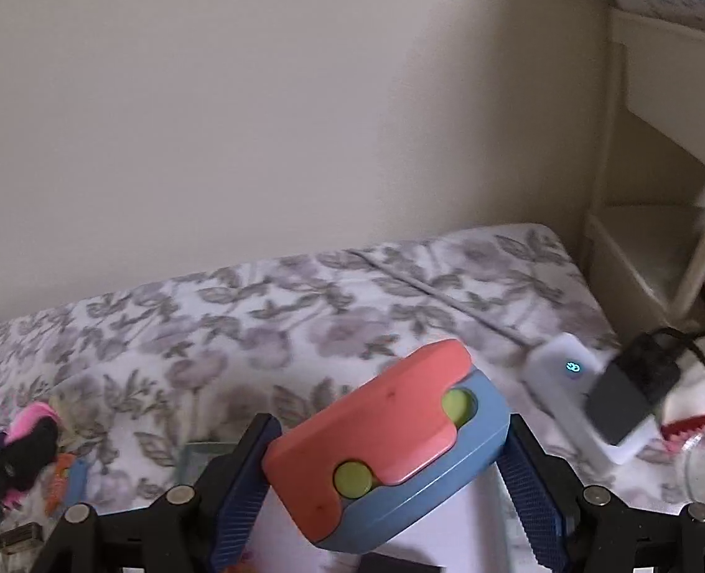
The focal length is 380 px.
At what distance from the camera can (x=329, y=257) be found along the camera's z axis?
1.451 feet

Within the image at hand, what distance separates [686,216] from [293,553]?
25.85 inches

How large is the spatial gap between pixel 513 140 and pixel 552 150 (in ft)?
0.180

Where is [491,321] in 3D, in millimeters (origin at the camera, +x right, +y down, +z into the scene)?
(124, 31, 326)

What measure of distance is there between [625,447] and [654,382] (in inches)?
2.69

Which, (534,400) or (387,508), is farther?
(534,400)

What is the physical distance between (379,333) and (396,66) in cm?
27.0

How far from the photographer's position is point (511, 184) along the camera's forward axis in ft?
1.400

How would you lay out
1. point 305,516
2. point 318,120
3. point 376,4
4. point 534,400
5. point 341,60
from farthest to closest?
1. point 318,120
2. point 341,60
3. point 376,4
4. point 534,400
5. point 305,516

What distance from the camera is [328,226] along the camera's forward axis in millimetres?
459

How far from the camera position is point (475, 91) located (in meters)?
0.359

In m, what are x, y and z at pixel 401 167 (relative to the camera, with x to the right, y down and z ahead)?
(0.054, -0.135, 0.417)

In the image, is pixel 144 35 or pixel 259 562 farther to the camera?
pixel 144 35

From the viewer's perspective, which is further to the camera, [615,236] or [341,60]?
[615,236]

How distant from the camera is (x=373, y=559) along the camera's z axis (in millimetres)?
182

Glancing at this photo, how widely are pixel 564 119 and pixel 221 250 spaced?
0.451m

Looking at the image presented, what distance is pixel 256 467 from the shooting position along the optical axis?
0.093 metres

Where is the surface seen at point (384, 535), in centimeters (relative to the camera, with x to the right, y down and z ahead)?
(0.8, 6.8, 8.9)

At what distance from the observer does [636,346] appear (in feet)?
0.581

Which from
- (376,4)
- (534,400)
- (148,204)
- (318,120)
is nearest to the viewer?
(534,400)

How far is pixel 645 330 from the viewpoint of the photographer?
0.316m

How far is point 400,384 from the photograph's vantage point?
105 millimetres

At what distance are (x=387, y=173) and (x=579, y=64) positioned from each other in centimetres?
26.4
